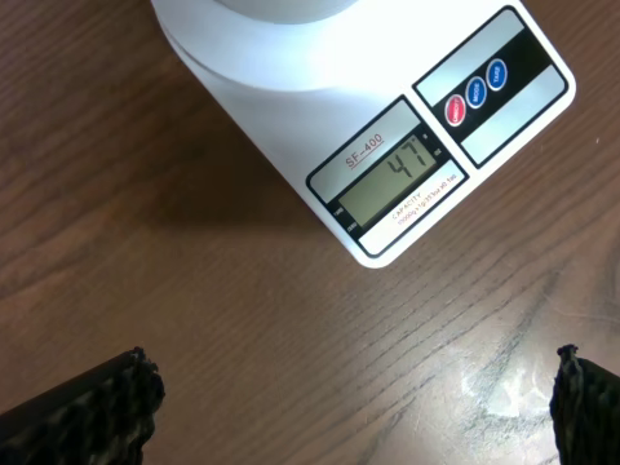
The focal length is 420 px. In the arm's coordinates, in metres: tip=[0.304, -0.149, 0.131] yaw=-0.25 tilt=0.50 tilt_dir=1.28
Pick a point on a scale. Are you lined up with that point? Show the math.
Scale: pixel (389, 94)
Spot straight below the gripper: (352, 303)
Error right in the picture: about 0.018 m
Error up in the picture: about 0.108 m
Picture right, in the arm's axes = (cos(yaw), sin(yaw)) = (cos(-0.25), sin(-0.25)) = (0.969, -0.247)
Picture up, in the arm's axes = (-sin(yaw), cos(yaw)) = (0.247, 0.969)
Move = error right * picture right + error up * picture up = 0.018 * (0.969, -0.247) + 0.108 * (0.247, 0.969) = (0.044, 0.100) m
Goal = tip + move = (0.304, -0.149) + (0.044, 0.100) = (0.348, -0.049) m
Length of the move = sqrt(0.044^2 + 0.100^2) = 0.109 m
Lined up (within 0.02 m)? 0.109 >= 0.02, so no
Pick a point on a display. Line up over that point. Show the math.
Display: pixel (398, 172)
Spot straight below the gripper: (352, 303)
Error right in the picture: about 0.023 m
Error up in the picture: about 0.070 m
Picture right, in the arm's axes = (cos(yaw), sin(yaw)) = (cos(-0.25), sin(-0.25)) = (0.969, -0.247)
Picture up, in the arm's axes = (-sin(yaw), cos(yaw)) = (0.247, 0.969)
Move = error right * picture right + error up * picture up = 0.023 * (0.969, -0.247) + 0.070 * (0.247, 0.969) = (0.040, 0.062) m
Goal = tip + move = (0.304, -0.149) + (0.040, 0.062) = (0.344, -0.087) m
Length of the move = sqrt(0.040^2 + 0.062^2) = 0.074 m
Already lined up (within 0.02 m)? 0.074 >= 0.02, so no
